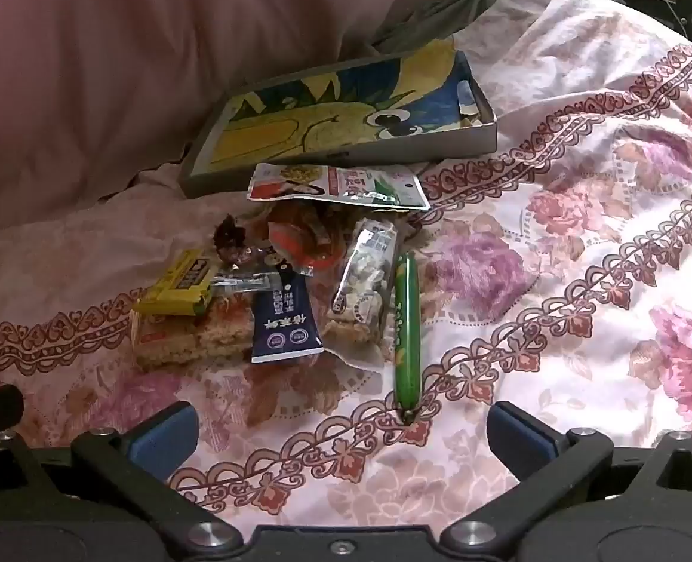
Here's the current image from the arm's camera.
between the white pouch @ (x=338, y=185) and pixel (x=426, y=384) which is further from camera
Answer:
The white pouch @ (x=338, y=185).
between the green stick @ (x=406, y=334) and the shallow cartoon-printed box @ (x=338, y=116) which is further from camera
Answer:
The shallow cartoon-printed box.
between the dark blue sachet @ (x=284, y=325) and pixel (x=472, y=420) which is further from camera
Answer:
The dark blue sachet @ (x=284, y=325).
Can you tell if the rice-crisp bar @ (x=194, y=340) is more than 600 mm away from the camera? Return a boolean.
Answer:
False
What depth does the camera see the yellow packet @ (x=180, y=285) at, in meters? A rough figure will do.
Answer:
0.32 m.
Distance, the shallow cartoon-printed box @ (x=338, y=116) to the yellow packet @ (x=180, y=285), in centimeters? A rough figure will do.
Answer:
34 cm.
